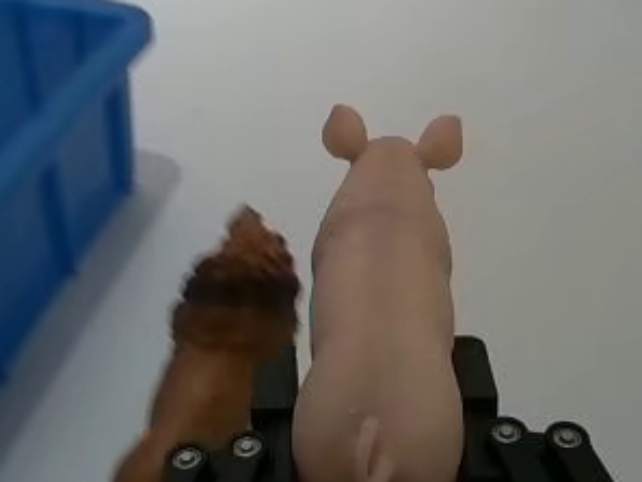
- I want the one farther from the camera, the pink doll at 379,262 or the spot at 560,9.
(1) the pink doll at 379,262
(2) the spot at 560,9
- 2
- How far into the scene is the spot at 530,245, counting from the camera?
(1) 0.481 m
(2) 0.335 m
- 2
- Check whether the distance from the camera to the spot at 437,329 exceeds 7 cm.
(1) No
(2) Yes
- 2
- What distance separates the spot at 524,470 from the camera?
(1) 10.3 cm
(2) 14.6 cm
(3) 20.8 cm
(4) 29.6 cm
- 2
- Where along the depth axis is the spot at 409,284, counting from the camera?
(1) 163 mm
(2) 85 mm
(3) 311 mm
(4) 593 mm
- 1
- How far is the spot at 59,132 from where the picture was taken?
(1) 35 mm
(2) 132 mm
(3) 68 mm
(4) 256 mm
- 4
